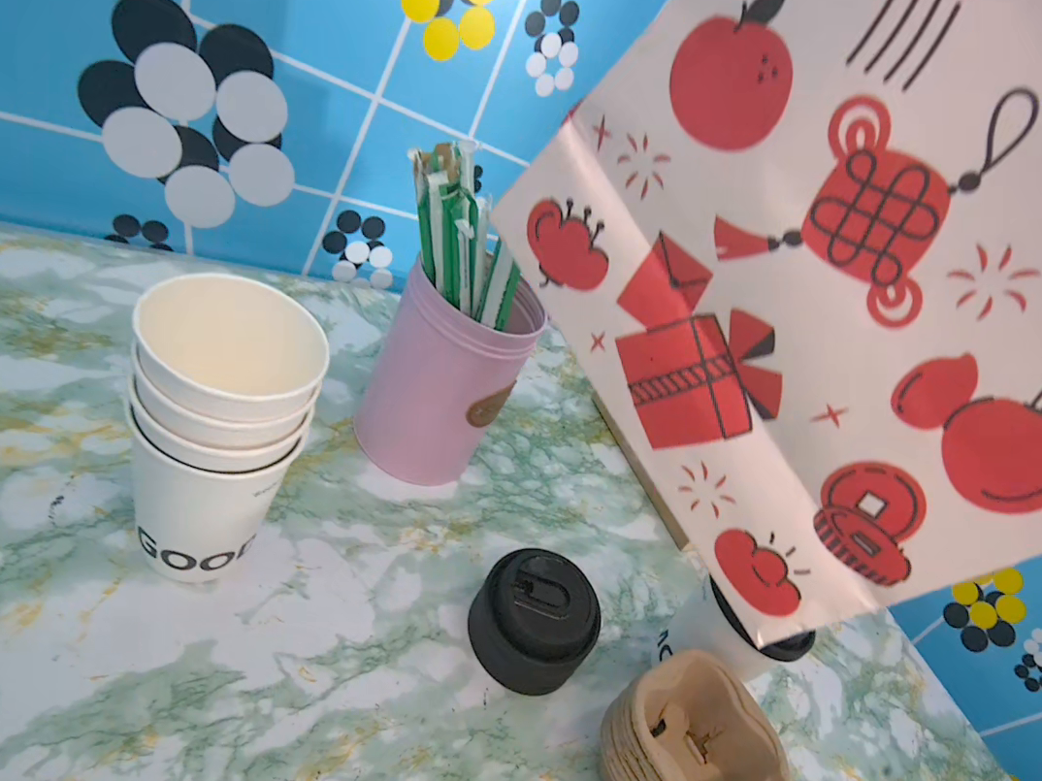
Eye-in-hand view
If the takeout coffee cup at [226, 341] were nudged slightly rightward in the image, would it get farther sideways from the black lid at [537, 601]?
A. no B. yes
A
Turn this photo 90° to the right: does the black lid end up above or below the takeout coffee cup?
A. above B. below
B
